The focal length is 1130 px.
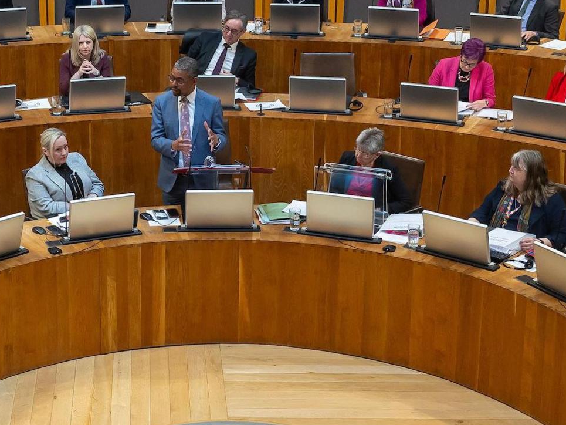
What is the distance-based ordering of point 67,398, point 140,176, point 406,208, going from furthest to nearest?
point 140,176
point 406,208
point 67,398

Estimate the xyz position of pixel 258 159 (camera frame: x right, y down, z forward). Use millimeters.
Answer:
(-165, -360, 7774)

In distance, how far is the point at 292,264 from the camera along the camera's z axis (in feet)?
19.8

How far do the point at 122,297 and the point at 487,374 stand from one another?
6.26 feet

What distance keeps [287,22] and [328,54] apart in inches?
27.5

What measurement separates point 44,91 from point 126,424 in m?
4.27

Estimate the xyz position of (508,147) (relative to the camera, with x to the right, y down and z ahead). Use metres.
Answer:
(1.42, -0.41, 7.29)

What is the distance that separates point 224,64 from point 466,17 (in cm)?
428

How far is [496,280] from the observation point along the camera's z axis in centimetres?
556

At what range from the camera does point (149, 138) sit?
766 cm

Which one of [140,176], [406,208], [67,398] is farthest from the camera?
[140,176]

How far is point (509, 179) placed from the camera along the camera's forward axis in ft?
20.1

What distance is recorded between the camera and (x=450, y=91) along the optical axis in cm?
744

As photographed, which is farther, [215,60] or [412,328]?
[215,60]

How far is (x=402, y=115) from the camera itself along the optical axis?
769 centimetres

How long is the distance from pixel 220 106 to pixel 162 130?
14.9 inches

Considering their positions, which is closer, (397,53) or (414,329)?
(414,329)

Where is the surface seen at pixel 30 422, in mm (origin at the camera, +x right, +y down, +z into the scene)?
(-1199, 997, 5313)

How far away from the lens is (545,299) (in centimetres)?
535

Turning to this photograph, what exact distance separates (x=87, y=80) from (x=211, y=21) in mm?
1857

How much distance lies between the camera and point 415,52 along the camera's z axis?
8.95 metres

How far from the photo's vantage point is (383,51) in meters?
9.03

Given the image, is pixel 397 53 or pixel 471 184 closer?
pixel 471 184
